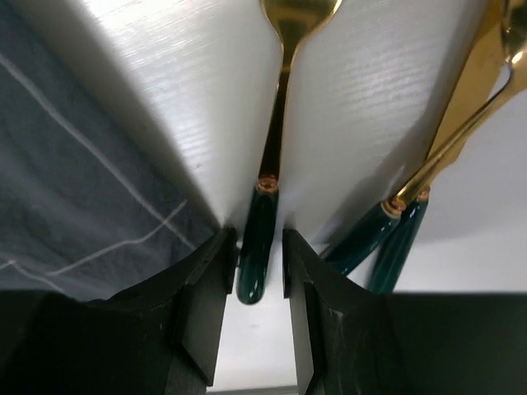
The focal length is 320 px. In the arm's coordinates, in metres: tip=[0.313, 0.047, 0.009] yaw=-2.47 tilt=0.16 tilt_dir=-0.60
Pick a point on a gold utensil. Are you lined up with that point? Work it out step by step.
Gold utensil: at (295, 20)
Where the gripper would land: (258, 236)
Offset right in the picture ≈ 0.012 m
Offset up in the picture ≈ 0.091 m
Picture right, in the arm's axes = (cos(yaw), sin(yaw)) = (cos(-2.47), sin(-2.47)) = (-0.783, -0.622)
Picture up, in the arm's axes = (-sin(yaw), cos(yaw)) = (0.622, -0.783)
Move = offset right * picture right + offset up * picture up = 0.012 * (-0.783, -0.622) + 0.091 * (0.622, -0.783) = (0.047, -0.079) m
New position = tip + move = (0.313, 0.047) + (0.047, -0.079) = (0.360, -0.032) m
Length of the move = sqrt(0.047^2 + (-0.079)^2) = 0.092 m
Lined up (within 0.02 m)? 0.092 >= 0.02, so no
